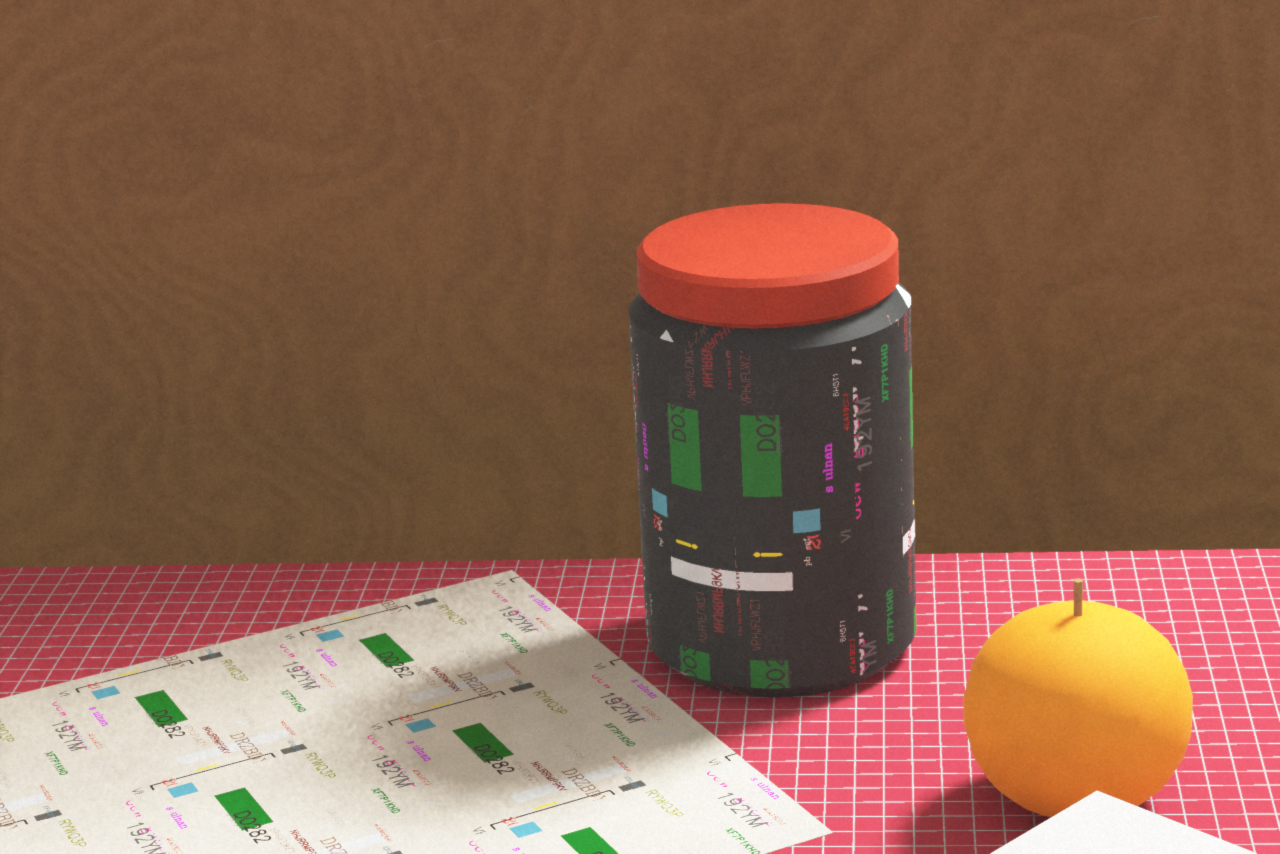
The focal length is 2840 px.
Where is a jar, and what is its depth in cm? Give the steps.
Location: (774, 447)
Edge pixels: (767, 204), (777, 696)
Size in pixels = √((777 - 767)² + (696 - 204)²) = 492 px
Physical size ≈ 14.9 cm
Distance from the camera = focal length · physical size / size in pixels = 2840 · 14.9 / 492 = 86.0 cm
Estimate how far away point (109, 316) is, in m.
1.065
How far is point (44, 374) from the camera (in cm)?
107.6
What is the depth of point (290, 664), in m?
0.892
